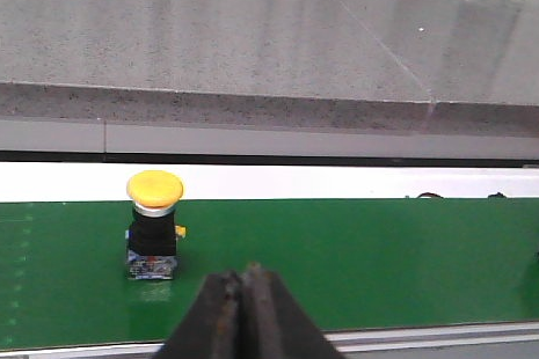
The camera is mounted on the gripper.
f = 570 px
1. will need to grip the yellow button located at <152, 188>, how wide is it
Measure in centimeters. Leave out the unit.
3.8
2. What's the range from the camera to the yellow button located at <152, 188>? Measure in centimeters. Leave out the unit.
38.2
